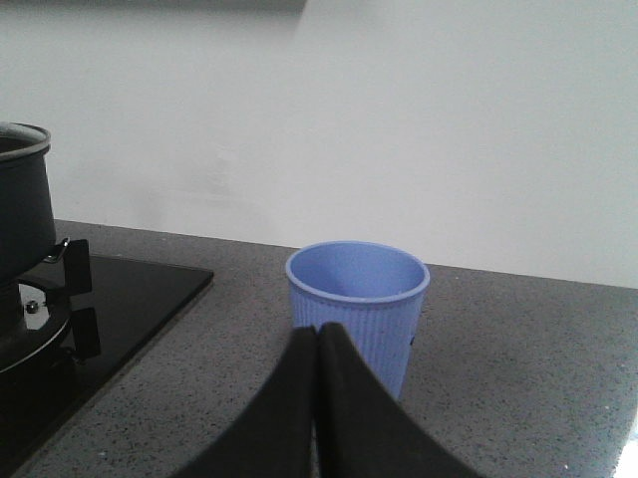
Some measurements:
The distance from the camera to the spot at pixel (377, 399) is 80 millimetres.
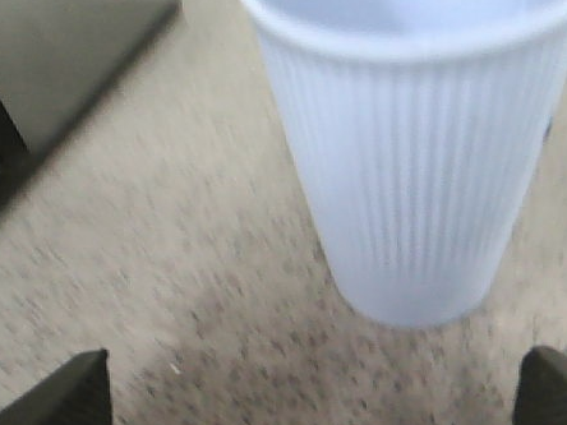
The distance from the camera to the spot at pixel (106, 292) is 232 millimetres.
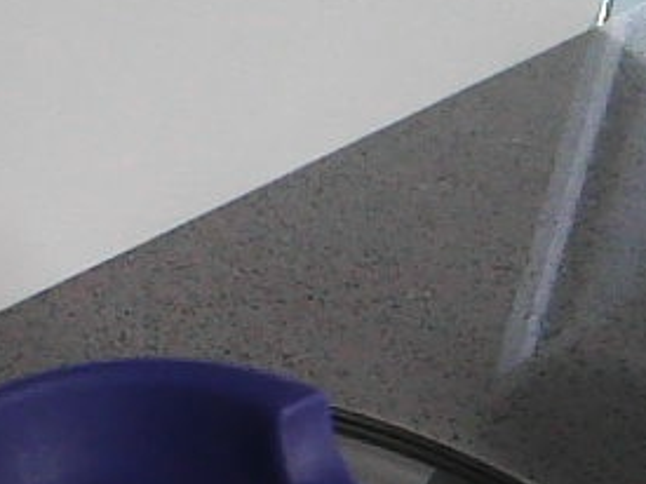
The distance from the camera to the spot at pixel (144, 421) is 108 millimetres.
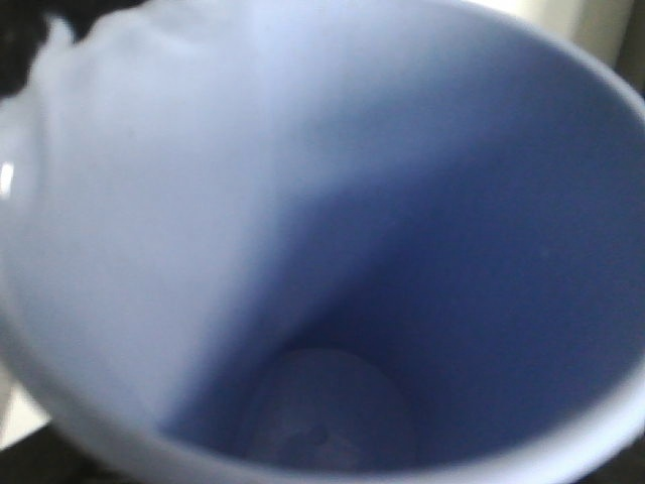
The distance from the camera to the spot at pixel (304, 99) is 97 millimetres.
